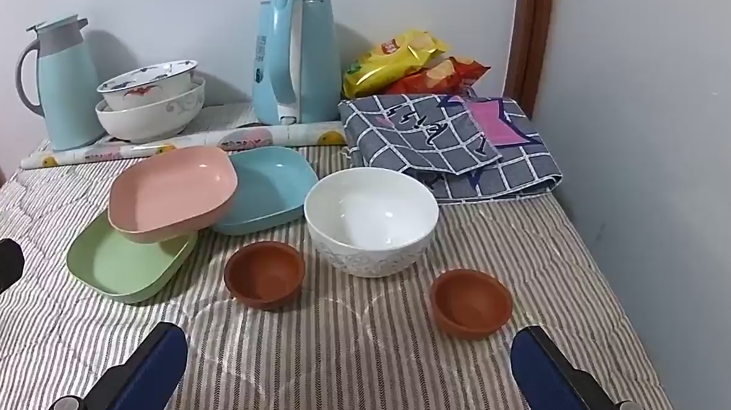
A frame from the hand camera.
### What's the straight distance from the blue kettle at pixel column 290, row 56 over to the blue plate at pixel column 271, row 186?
About 17.0 centimetres.

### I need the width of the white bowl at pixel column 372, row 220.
Around 12.2 centimetres, I'd say.

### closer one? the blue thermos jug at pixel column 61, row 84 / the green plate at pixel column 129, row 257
The green plate is the nearer one.

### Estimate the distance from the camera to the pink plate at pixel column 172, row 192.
40.1 centimetres from the camera.

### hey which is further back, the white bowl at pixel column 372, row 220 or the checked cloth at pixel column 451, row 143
The checked cloth is deeper.

